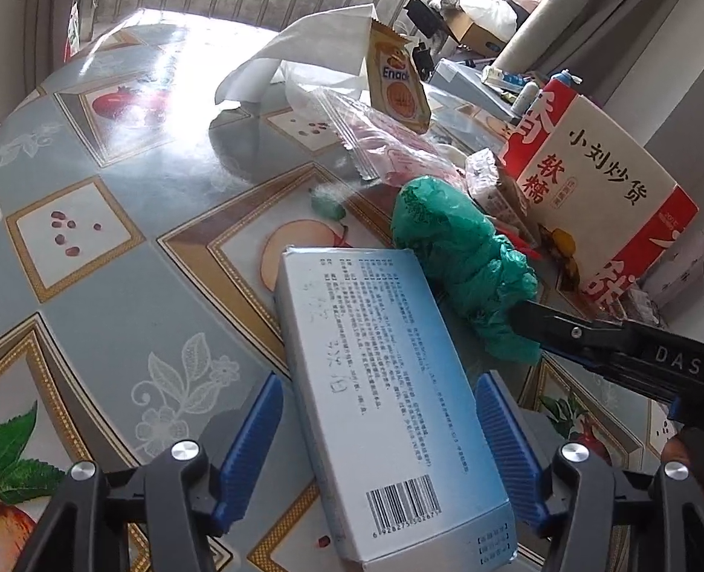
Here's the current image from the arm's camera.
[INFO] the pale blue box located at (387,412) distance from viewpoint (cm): 13.6
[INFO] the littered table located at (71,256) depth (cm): 15.1
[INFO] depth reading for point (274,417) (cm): 10.2
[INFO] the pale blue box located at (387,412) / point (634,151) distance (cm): 26.6
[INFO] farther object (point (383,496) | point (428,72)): point (428,72)
